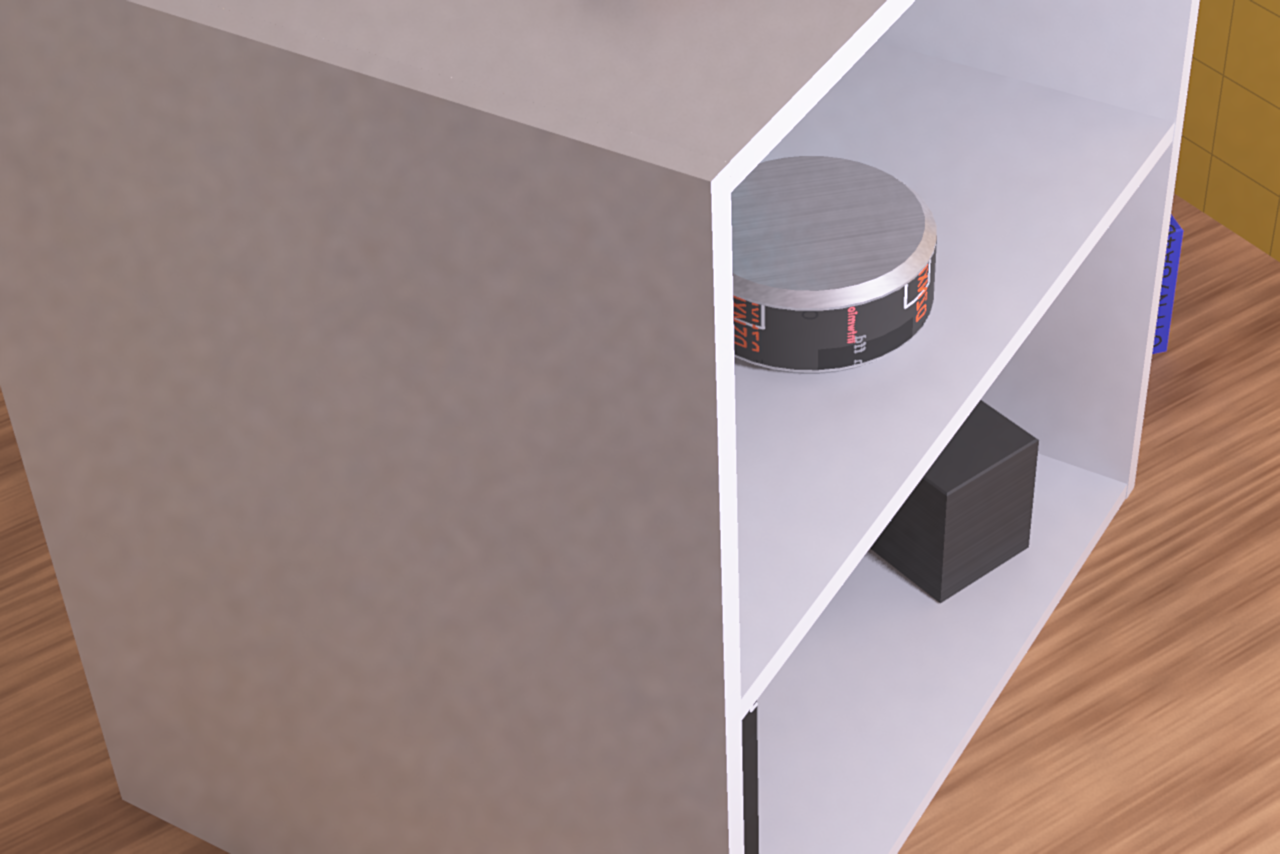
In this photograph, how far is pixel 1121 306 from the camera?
0.934m

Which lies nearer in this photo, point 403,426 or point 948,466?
point 403,426

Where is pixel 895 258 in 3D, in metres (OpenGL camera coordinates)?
(0.084, 0.055, -0.753)

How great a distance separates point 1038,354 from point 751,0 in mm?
416

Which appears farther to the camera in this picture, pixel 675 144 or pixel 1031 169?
pixel 1031 169

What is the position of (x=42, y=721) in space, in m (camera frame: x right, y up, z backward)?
(-0.241, -0.119, -0.925)

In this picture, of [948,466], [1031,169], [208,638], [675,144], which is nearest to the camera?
[675,144]

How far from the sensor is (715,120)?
548mm

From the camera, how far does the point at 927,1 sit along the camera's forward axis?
896 mm

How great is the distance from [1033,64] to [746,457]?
0.799ft

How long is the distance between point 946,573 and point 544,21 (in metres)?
0.409

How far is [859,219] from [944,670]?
0.736ft

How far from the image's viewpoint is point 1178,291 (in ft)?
3.620

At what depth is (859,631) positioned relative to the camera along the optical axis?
3.054 ft

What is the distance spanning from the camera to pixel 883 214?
2.533ft

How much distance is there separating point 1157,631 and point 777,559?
294mm

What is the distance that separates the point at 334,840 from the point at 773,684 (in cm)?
19.2

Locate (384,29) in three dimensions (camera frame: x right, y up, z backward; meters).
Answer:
(-0.065, 0.102, -0.586)

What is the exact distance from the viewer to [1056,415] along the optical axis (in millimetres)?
988

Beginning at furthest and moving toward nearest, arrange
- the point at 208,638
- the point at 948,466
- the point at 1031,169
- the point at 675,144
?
1. the point at 948,466
2. the point at 1031,169
3. the point at 208,638
4. the point at 675,144

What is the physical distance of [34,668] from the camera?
3.107ft

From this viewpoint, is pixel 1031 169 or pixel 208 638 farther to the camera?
pixel 1031 169

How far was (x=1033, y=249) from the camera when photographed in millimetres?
812
